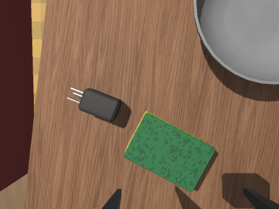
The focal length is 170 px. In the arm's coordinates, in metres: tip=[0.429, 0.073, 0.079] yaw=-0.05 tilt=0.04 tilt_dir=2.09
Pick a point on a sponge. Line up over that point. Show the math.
Sponge: at (169, 151)
Spot straight below the gripper: (165, 149)
Offset right in the image ≈ 0.005 m
Offset up in the image ≈ -0.003 m
Image right, in the arm's axes = (cos(yaw), sin(yaw)) = (cos(-0.05), sin(-0.05)) = (0.999, -0.050)
Image up, in the arm's axes = (-sin(yaw), cos(yaw)) = (0.050, 0.999)
Move = offset right * image right + offset up * image up = 0.005 * (0.999, -0.050) + (-0.003) * (0.050, 0.999) = (0.005, -0.003) m
New position = tip + move = (0.429, 0.073) + (0.005, -0.003) = (0.434, 0.070) m
Distance to move = sqrt(0.005^2 + (-0.003)^2) = 0.006 m
Lined up already (within 0.02 m)? 0.006 < 0.02, so yes
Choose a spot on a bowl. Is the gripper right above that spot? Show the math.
Bowl: at (241, 36)
Spot straight below the gripper: (165, 149)
Offset right in the image ≈ 0.103 m
Offset up in the image ≈ 0.136 m
Image right, in the arm's axes = (cos(yaw), sin(yaw)) = (cos(-0.05), sin(-0.05)) = (0.999, -0.050)
Image up, in the arm's axes = (-sin(yaw), cos(yaw)) = (0.050, 0.999)
Move = offset right * image right + offset up * image up = 0.103 * (0.999, -0.050) + 0.136 * (0.050, 0.999) = (0.110, 0.131) m
New position = tip + move = (0.429, 0.073) + (0.110, 0.131) = (0.539, 0.204) m
Distance to move = sqrt(0.110^2 + 0.131^2) = 0.171 m
Lined up (within 0.02 m)? 0.171 >= 0.02, so no
